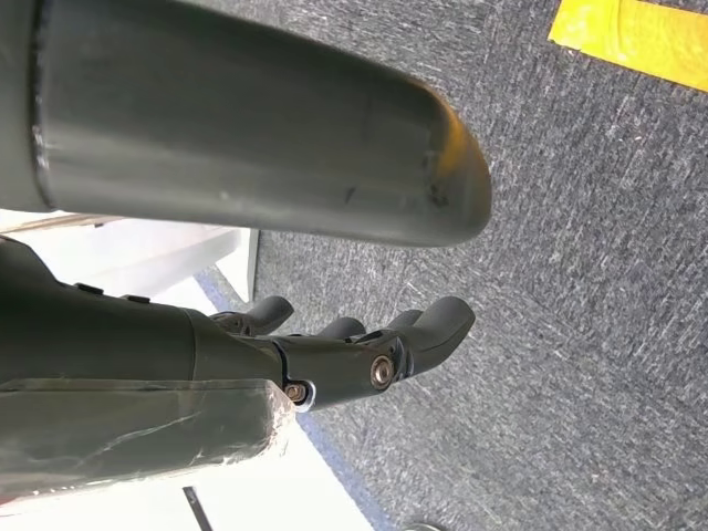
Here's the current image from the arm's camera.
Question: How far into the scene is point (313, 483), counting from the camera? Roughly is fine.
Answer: Around 1.29 m.

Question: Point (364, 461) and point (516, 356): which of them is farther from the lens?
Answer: Point (364, 461) is deeper.

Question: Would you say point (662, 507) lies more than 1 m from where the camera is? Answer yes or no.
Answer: no

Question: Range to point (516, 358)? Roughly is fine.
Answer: Around 0.76 m.

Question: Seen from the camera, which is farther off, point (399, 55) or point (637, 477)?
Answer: Farther: point (399, 55)

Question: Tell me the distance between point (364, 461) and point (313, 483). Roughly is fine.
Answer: That's roughly 0.19 m.

